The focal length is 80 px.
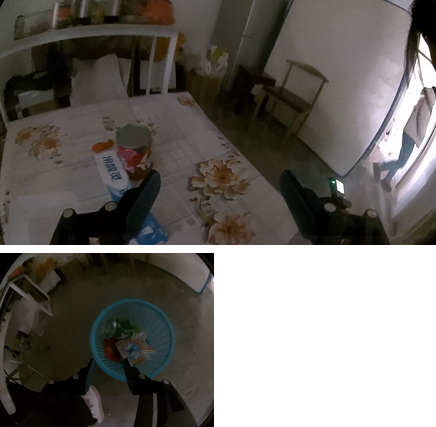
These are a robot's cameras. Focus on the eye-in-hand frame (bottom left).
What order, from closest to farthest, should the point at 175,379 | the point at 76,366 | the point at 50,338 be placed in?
1. the point at 175,379
2. the point at 76,366
3. the point at 50,338

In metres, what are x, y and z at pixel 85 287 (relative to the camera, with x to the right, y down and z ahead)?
(-0.149, -0.323, 0.408)

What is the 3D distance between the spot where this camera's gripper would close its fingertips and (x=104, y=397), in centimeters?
22.1

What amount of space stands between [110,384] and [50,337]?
43.1 centimetres

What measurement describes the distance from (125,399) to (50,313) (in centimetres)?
67.1

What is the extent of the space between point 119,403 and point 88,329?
0.321 metres

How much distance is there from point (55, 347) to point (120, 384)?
36.7 cm

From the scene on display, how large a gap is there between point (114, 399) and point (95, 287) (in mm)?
540

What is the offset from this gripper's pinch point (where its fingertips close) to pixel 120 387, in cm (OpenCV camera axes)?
(3.7, 12.8, 13.2)

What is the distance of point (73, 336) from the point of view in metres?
0.352

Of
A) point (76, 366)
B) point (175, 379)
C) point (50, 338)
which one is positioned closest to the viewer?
point (175, 379)

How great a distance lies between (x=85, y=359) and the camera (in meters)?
0.313

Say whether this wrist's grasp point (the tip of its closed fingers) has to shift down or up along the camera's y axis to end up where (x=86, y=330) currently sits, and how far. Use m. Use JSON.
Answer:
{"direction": "up", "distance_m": 0.084}

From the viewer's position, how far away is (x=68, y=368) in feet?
1.060

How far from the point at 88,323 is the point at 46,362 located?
1.147 ft

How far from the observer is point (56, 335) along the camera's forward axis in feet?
1.278

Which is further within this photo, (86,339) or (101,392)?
(86,339)

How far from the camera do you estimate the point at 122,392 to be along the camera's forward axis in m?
0.254

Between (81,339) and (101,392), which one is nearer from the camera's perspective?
(101,392)

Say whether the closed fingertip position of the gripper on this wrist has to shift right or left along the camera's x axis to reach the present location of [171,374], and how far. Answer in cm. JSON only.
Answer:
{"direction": "right", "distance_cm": 22.6}

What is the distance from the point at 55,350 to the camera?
1.206 ft

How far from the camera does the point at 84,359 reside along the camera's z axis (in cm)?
31.5

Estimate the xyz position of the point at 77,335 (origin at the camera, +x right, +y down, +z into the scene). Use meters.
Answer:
(-0.144, -0.024, 0.346)

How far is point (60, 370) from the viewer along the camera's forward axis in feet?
1.097

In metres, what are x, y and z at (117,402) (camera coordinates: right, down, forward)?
(0.030, 0.228, 0.246)

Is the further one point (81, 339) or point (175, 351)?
point (81, 339)

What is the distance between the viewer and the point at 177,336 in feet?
0.771
